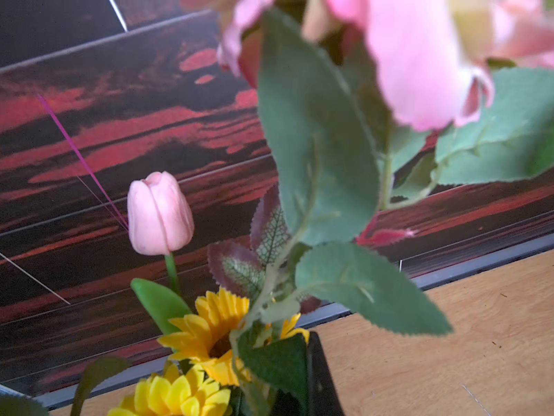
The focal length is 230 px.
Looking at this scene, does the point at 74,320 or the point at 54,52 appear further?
the point at 74,320

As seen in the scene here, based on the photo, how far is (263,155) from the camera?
0.241 meters

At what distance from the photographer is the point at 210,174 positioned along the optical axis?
0.810 ft

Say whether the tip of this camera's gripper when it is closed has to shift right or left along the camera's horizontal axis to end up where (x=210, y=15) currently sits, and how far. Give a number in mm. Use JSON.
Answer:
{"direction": "left", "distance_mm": 59}

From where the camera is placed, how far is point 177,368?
0.140 meters

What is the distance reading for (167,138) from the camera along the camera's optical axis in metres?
0.224

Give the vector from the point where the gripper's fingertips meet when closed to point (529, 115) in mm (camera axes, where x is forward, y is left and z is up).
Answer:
(-32, -65, 78)

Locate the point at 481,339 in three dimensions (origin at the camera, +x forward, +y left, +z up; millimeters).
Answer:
(275, -267, -161)

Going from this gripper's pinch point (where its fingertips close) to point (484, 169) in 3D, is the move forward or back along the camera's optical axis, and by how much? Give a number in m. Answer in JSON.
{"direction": "back", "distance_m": 0.020}

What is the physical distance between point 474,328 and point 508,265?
131 millimetres

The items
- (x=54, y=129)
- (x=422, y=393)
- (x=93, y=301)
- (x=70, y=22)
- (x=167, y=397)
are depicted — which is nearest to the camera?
(x=167, y=397)

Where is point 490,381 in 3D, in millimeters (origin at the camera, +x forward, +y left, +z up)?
(242, -248, -189)

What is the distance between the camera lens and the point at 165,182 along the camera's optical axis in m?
0.137

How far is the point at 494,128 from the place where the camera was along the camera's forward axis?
0.220ft

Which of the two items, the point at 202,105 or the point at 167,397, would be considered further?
the point at 202,105

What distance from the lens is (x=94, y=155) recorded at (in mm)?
228

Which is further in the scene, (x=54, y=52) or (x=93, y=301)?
(x=93, y=301)

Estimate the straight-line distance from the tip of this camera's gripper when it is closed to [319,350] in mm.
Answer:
16

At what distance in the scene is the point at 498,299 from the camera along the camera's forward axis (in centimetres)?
30.2

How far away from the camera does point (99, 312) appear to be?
13.46 inches

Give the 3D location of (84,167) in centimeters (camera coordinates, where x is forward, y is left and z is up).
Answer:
(23.3, 17.4, 3.4)

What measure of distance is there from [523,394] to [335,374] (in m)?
0.207

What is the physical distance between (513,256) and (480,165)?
425 millimetres

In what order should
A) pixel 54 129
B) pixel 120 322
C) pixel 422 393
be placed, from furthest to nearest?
1. pixel 120 322
2. pixel 422 393
3. pixel 54 129

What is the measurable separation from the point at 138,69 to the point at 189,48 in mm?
42

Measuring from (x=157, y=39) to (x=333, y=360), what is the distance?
379 millimetres

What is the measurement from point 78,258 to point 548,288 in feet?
2.017
